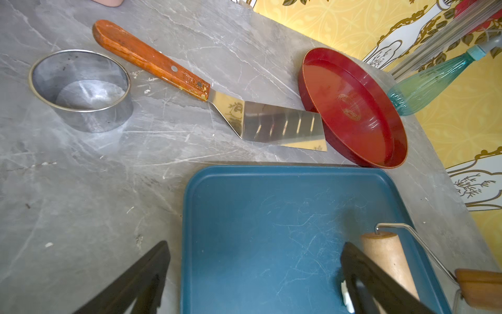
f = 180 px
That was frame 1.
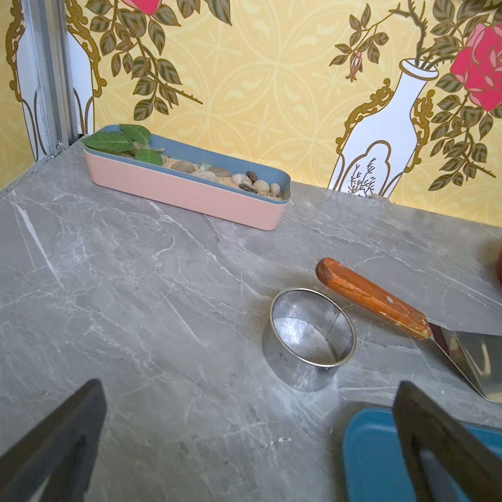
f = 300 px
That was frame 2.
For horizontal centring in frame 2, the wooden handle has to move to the left.
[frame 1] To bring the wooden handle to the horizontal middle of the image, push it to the right.
